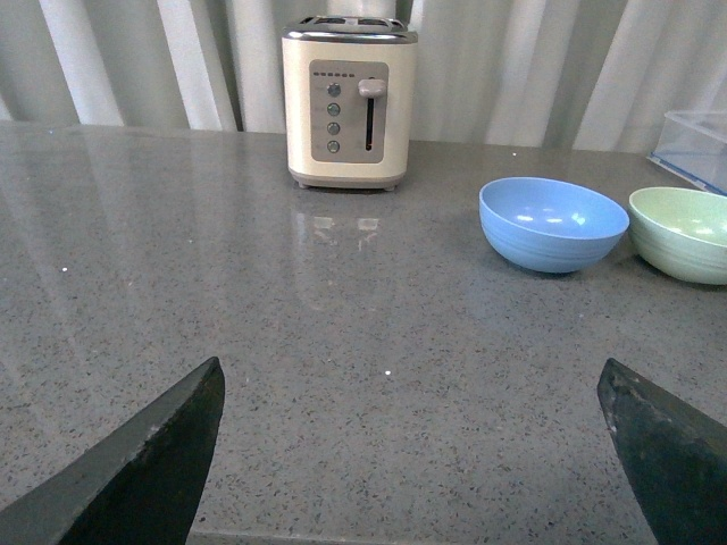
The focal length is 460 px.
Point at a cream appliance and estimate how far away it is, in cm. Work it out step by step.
Location: (347, 65)
Opposite edges: (285, 100), (411, 104)
Size in pixels = sqrt((411 - 285)^2 + (104 - 100)^2) = 126 px
Physical size ≈ 14.4 cm
Distance = focal length * physical size / size in pixels = 460 * 14.4 / 126 = 52.6 cm
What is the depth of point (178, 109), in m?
0.78
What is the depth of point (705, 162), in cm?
63.9
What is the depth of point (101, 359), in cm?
31.1
